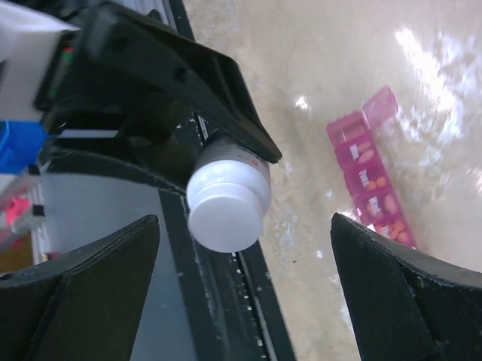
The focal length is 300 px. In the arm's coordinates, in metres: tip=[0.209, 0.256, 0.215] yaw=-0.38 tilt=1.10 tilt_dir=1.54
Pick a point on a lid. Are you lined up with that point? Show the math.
Lid: pixel (224, 222)
Where the gripper would land if lowered vertically: (245, 220)
Gap right in the picture ≈ -0.010 m
Gap up in the picture ≈ -0.001 m
Picture right, in the arm's axes = (cos(yaw), sin(yaw)) = (cos(-0.38), sin(-0.38)) = (0.929, -0.371)
Picture up, in the arm's axes = (-sin(yaw), cos(yaw)) = (0.371, 0.929)
Move = gap right × picture right + gap up × picture up = -0.010 × (0.929, -0.371) + (-0.001) × (0.371, 0.929) = (-0.010, 0.003) m
New position = tip + move = (0.209, 0.256) + (-0.010, 0.003) = (0.199, 0.259) m
Length of the move = √((-0.010)² + 0.003²) = 0.010 m
Lined up (within 0.02 m)? 0.010 < 0.02, so yes
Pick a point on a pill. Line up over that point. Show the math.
Pill: pixel (390, 204)
Where the gripper would land if lowered vertically: (245, 220)
Gap right in the picture ≈ 0.042 m
Gap up in the picture ≈ 0.014 m
Picture right, in the arm's axes = (cos(yaw), sin(yaw)) = (cos(-0.38), sin(-0.38)) = (0.929, -0.371)
Picture up, in the arm's axes = (-sin(yaw), cos(yaw)) = (0.371, 0.929)
Move = gap right × picture right + gap up × picture up = 0.042 × (0.929, -0.371) + 0.014 × (0.371, 0.929) = (0.044, -0.003) m
New position = tip + move = (0.209, 0.256) + (0.044, -0.003) = (0.253, 0.253) m
Length of the move = √(0.044² + (-0.003)²) = 0.044 m
Lined up already (within 0.02 m)? 0.044 ≥ 0.02, so no
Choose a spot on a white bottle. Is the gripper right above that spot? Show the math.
White bottle: pixel (228, 193)
Where the gripper would land if lowered vertically: (245, 220)
Gap right in the picture ≈ -0.004 m
Gap up in the picture ≈ 0.013 m
Picture right, in the arm's axes = (cos(yaw), sin(yaw)) = (cos(-0.38), sin(-0.38)) = (0.929, -0.371)
Picture up, in the arm's axes = (-sin(yaw), cos(yaw)) = (0.371, 0.929)
Move = gap right × picture right + gap up × picture up = -0.004 × (0.929, -0.371) + 0.013 × (0.371, 0.929) = (0.001, 0.014) m
New position = tip + move = (0.209, 0.256) + (0.001, 0.014) = (0.210, 0.270) m
Length of the move = √(0.001² + 0.014²) = 0.014 m
Lined up (within 0.02 m)? 0.014 < 0.02, so yes
